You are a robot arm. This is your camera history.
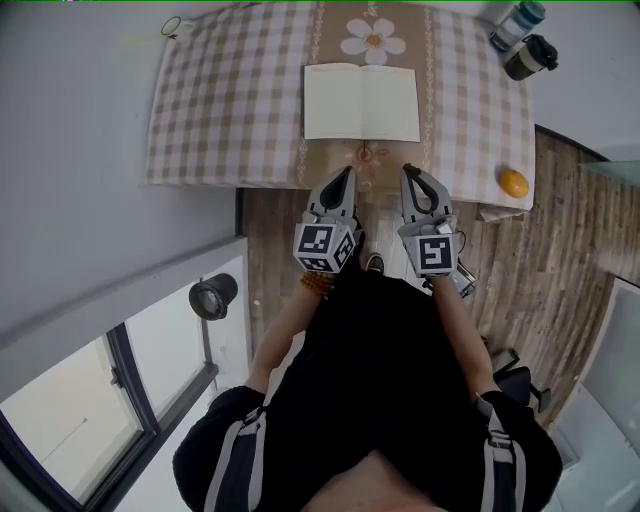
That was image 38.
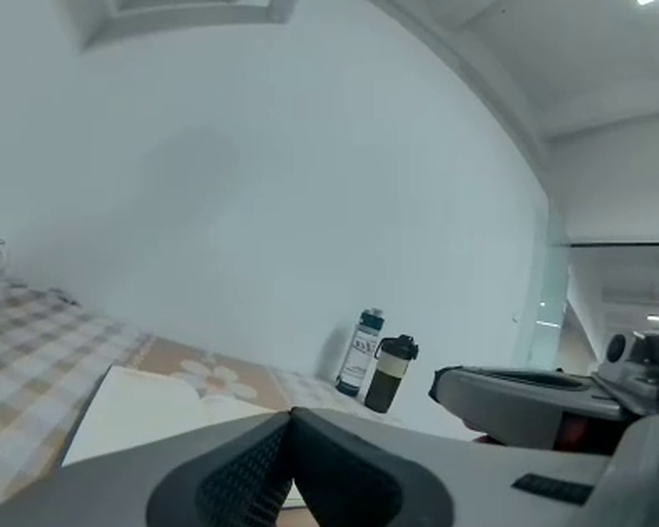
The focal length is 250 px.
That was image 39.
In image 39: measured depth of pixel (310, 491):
8 cm
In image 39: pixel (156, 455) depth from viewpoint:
5 cm
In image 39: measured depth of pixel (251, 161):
65 cm
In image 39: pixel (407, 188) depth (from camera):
91 cm
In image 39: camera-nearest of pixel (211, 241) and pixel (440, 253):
pixel (211, 241)
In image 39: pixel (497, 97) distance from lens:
156 cm
